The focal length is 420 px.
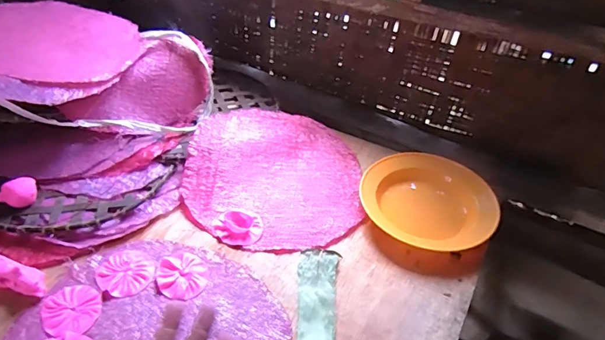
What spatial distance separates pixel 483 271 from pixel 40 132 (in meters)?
0.94

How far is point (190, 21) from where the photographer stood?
1.10 meters

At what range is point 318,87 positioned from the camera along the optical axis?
109.9 cm

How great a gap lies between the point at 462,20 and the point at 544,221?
18.26 inches

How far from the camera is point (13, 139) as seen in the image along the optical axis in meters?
0.71

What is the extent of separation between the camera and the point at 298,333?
1.850ft

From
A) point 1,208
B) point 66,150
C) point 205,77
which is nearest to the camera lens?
point 1,208

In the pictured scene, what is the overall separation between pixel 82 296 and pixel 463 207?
24.21 inches

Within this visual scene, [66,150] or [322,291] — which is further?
[66,150]

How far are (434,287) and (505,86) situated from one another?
44.8cm

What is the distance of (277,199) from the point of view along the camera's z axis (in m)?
0.75

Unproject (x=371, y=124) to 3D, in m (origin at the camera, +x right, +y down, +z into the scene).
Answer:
(0.164, -0.110, 1.044)

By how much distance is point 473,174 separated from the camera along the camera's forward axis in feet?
2.44

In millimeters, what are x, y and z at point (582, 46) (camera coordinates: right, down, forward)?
(423, -187, 687)

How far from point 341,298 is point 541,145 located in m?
0.53

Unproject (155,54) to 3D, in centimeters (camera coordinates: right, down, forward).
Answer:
(-29.0, -22.7, 81.9)

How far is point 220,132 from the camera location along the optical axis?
0.80m

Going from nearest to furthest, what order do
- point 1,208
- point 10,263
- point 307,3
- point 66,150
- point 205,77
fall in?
1. point 10,263
2. point 1,208
3. point 66,150
4. point 205,77
5. point 307,3

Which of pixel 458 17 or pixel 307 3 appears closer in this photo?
pixel 458 17

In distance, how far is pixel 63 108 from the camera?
0.69m

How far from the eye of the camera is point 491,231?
687 millimetres

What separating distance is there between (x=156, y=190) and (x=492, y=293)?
753 millimetres

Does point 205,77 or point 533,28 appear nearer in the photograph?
point 533,28
